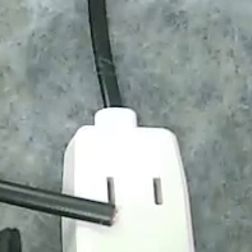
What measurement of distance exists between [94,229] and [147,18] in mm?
72

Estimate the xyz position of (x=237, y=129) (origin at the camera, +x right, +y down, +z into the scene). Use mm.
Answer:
(33, 1, 176)

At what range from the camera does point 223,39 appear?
18.4cm

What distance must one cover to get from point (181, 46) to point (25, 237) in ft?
0.245

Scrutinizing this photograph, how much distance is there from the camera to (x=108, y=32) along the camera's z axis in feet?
0.568

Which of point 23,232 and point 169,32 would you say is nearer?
point 23,232

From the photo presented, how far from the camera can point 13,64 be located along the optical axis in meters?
0.162

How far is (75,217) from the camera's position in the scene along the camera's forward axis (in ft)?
0.446

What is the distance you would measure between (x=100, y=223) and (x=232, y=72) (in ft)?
0.235

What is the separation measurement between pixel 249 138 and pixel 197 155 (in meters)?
0.018

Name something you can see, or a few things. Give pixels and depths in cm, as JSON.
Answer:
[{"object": "white outlet", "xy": [132, 234], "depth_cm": 13.9}]

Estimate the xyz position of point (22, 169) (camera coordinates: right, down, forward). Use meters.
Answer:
(-0.028, 0.012, 0.154)

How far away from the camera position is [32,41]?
0.165 m

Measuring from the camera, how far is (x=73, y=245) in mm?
137

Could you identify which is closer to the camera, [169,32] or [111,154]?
[111,154]

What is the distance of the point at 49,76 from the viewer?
0.164 metres

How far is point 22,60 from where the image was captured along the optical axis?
0.163 meters

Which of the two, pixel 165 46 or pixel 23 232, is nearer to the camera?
pixel 23 232
